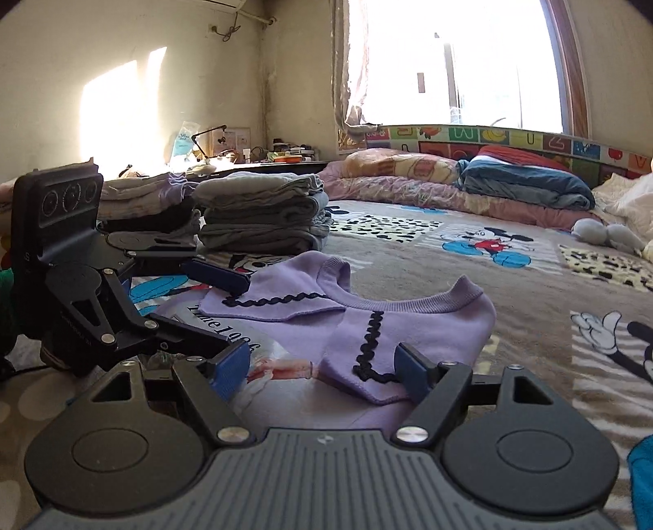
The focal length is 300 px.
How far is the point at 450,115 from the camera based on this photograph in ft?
4.642

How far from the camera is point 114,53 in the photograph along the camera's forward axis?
3.755 feet

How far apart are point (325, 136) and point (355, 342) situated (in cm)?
200.4

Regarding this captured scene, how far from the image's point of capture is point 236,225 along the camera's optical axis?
546mm

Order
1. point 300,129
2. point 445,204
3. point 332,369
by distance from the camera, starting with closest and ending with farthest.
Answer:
point 332,369, point 445,204, point 300,129

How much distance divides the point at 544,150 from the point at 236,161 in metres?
1.820

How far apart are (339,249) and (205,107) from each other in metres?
1.844

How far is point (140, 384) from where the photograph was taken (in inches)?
2.68

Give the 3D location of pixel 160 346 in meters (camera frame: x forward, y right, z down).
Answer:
(0.143, -0.087, 0.038)

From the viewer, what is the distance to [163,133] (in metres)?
1.563

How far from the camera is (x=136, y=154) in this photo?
144.7cm

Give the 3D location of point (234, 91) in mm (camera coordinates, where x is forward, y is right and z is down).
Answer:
(1897, -661, -1363)

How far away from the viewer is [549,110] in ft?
3.576

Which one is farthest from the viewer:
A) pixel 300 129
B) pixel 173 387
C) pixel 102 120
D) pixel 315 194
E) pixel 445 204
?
pixel 300 129

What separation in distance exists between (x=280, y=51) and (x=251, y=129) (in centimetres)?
69.9

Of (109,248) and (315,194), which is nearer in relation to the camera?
(109,248)

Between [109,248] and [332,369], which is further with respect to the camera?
[109,248]

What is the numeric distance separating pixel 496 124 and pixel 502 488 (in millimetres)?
1757

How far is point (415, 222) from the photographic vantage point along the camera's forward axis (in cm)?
82.1

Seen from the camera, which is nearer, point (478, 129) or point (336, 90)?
point (478, 129)

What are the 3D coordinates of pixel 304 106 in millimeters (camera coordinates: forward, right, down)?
(1923, -129, -1197)

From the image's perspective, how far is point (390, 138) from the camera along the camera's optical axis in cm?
156.7

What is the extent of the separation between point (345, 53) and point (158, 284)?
1.729 meters
